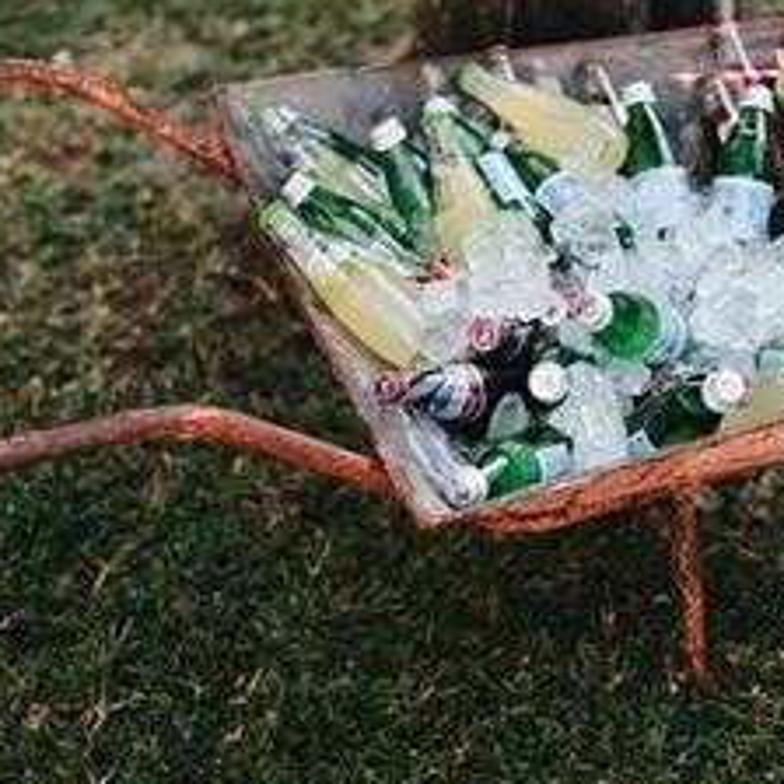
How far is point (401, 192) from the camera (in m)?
3.125
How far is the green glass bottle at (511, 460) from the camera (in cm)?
265.6
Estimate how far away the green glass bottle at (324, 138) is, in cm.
308.9
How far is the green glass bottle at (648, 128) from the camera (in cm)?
319.5
